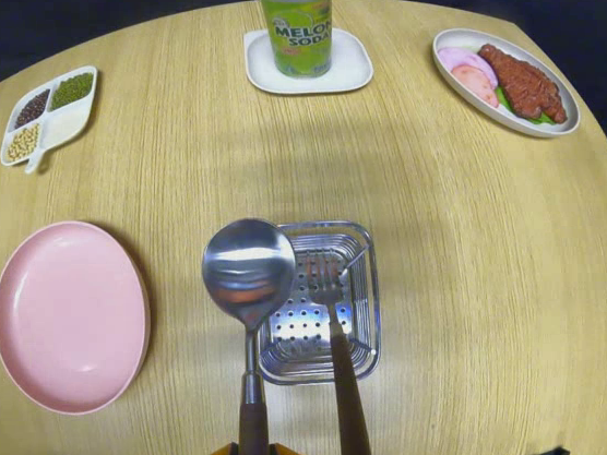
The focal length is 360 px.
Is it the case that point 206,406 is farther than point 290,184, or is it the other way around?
point 290,184

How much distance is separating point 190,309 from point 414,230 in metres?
0.212

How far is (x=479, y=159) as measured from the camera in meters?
0.328

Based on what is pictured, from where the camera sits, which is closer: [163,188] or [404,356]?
[404,356]

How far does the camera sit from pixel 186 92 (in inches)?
14.81

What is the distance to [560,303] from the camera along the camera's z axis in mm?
278

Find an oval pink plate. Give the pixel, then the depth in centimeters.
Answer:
[71,318], 28.9 centimeters

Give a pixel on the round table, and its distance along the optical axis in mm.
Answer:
(476, 313), 280 mm

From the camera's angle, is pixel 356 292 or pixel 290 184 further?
pixel 290 184

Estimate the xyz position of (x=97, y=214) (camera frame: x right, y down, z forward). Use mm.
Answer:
(-210, -25, 330)

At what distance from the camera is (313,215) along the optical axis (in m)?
0.316

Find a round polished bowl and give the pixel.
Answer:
[249,274]

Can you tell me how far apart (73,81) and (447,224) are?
509 mm

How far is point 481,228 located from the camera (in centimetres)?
30.4

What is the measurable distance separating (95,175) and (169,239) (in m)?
0.137

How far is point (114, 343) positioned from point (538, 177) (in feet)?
1.534

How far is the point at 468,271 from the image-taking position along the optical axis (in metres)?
0.292

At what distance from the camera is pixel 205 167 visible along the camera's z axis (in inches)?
13.32

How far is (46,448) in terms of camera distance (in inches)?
9.74

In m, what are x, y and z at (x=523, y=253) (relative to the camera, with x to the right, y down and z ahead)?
(0.210, 0.015, 0.295)

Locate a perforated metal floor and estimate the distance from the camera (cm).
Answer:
(360, 334), 27.4 cm
